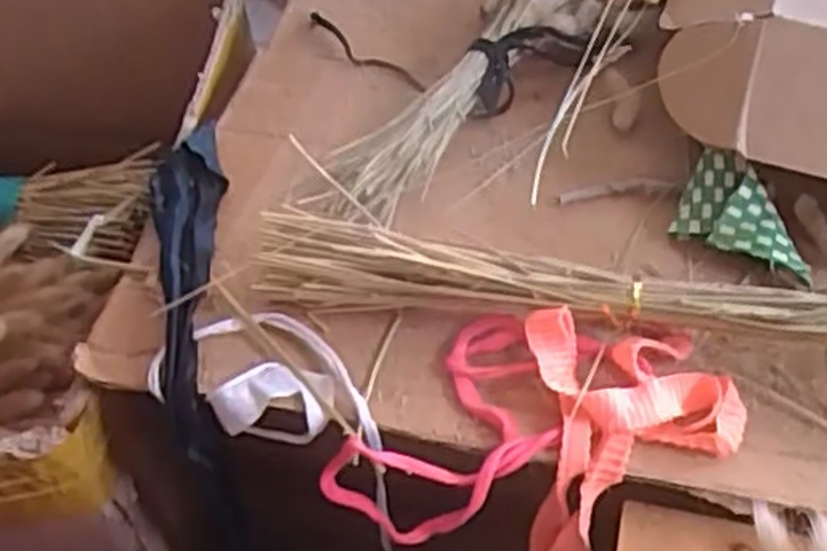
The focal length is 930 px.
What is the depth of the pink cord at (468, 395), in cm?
43.1
